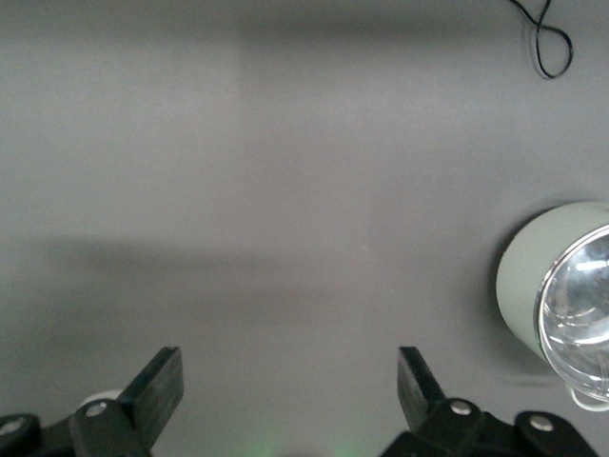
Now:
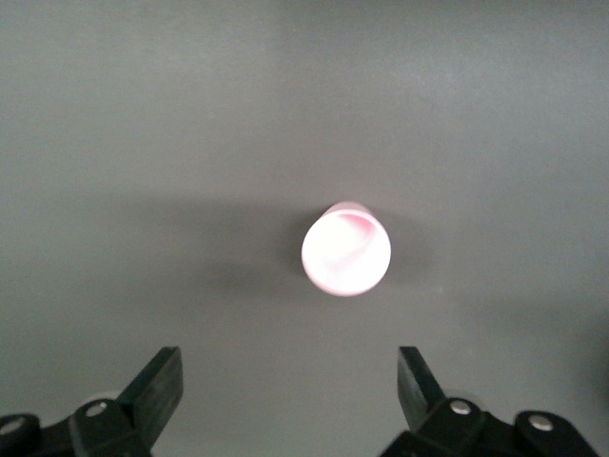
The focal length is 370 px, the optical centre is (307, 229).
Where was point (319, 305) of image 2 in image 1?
[283, 266]
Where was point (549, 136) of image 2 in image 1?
[417, 138]
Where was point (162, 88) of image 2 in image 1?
[166, 126]
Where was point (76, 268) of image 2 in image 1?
[109, 257]
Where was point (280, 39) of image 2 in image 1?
[241, 91]
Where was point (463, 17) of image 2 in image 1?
[353, 70]
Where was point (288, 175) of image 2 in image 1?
[254, 177]
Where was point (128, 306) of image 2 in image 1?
[148, 281]
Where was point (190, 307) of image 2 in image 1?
[193, 277]
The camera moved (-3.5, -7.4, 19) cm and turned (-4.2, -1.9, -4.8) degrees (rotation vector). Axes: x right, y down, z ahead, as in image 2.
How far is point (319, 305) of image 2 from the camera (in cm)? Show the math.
Same point in image 1: (283, 266)
Lens distortion: small
Corrected for the turn = (283, 266) rotated by (4.2, 1.9, 4.8) degrees = (294, 237)
Disparity in y = 237 - 305 = -68 px
Pixels from centre = 237 - 229 = 8 px
Depth = (focal length * move down - pixels from centre * move ahead) / disparity = (370 * (-7.4) - 8 * 19) / (-68) = (-2738 - 152) / (-68) = -2890 / (-68) = 42.5 cm
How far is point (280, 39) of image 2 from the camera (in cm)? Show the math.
Same point in image 1: (241, 91)
Lens distortion: small
Corrected for the turn = (241, 91) rotated by (4.2, 1.9, 4.8) degrees = (265, 55)
Disparity in y = 55 - 39 = 16 px
Pixels from centre = 55 - 229 = -174 px
Depth = (focal length * move down - pixels from centre * move ahead) / disparity = (370 * (-7.4) - (-174) * 19) / 16 = (-2738 - (-3306)) / 16 = 568 / 16 = 35.5 cm
